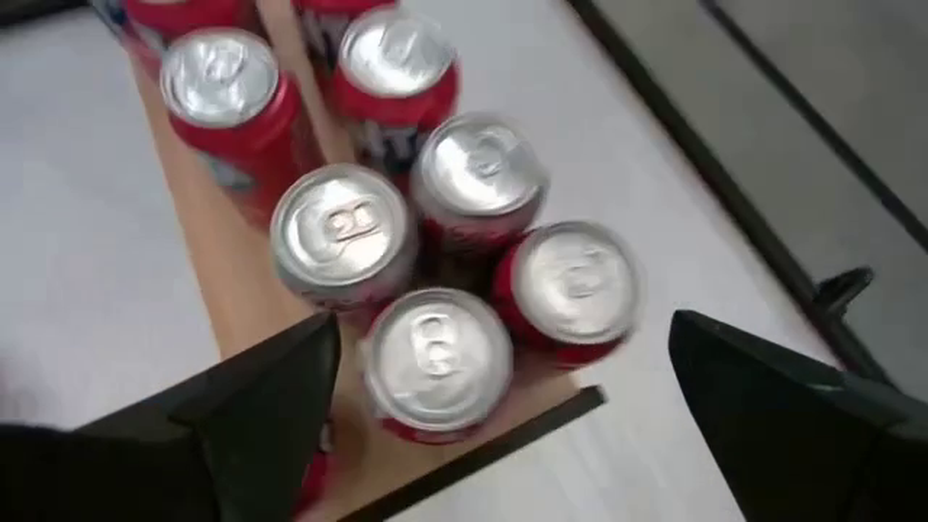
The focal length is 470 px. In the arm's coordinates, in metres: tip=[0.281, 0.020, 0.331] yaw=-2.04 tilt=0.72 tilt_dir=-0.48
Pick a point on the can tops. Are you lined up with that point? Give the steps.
Can tops: at (434, 348)
Spot straight below the gripper: (487, 378)
Error right in the image ≈ -0.020 m
Error up in the image ≈ 0.011 m
Image right, in the arm's axes = (cos(yaw), sin(yaw)) = (cos(-2.04), sin(-2.04)) = (-0.452, -0.892)
Image up, in the arm's axes = (-sin(yaw), cos(yaw)) = (0.892, -0.452)
Move = error right · image right + error up · image up = -0.020 · (-0.452, -0.892) + 0.011 · (0.892, -0.452) = (0.019, 0.013) m
Target = tip + move = (0.281, 0.020) + (0.019, 0.013) = (0.300, 0.033) m
Length of the move = √(0.019² + 0.013²) = 0.023 m
Lined up (within 0.02 m)? 0.023 ≥ 0.02, so no
